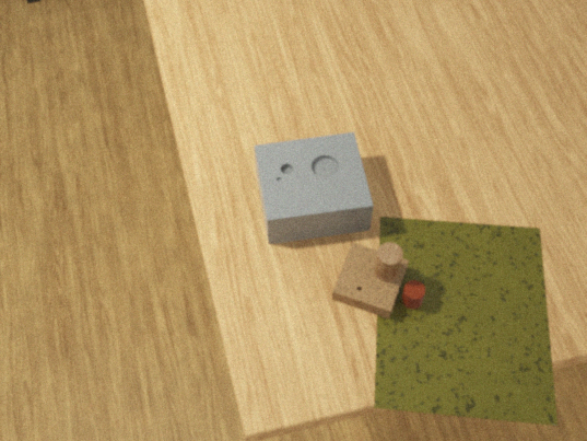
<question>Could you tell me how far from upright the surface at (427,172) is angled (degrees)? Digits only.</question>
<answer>90</answer>
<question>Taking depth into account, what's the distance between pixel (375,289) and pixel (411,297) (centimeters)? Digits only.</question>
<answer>4.9</answer>
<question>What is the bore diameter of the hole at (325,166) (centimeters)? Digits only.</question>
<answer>4.0</answer>
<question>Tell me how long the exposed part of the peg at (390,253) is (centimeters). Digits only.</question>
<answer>5.0</answer>
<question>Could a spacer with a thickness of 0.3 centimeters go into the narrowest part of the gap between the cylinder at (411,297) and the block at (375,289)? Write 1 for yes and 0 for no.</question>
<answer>1</answer>
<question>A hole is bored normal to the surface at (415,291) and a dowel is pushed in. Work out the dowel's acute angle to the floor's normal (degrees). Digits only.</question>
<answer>1</answer>
